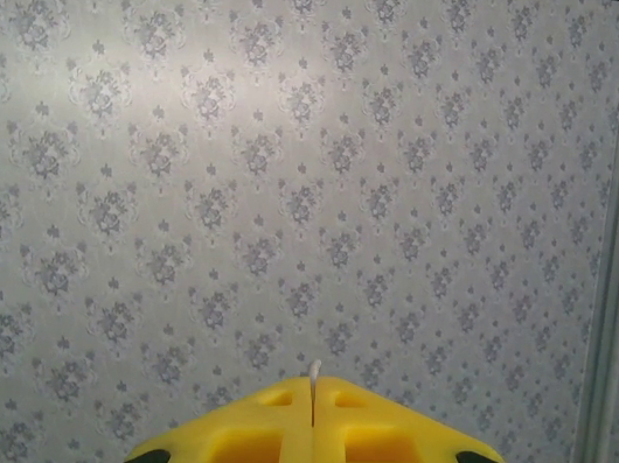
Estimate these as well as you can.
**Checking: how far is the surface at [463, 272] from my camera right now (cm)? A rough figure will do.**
I'd estimate 72 centimetres.

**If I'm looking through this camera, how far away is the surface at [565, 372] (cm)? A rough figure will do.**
86 centimetres.

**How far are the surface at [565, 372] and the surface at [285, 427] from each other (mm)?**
Around 952 millimetres, point to point.

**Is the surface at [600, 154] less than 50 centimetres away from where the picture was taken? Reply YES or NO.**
NO

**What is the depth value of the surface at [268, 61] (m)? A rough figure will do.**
I'd say 0.55 metres.

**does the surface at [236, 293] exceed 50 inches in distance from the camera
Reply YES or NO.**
NO

